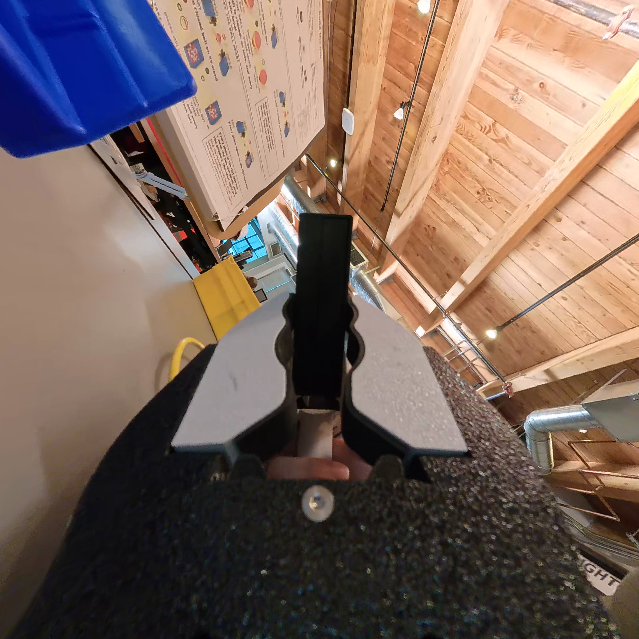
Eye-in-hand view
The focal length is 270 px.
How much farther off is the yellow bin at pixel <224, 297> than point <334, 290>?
About 43.5 cm.
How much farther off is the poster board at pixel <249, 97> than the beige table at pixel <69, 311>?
About 30.7 cm.
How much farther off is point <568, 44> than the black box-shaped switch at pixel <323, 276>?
About 168.8 cm.
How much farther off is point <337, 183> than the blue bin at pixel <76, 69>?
About 486.8 cm.
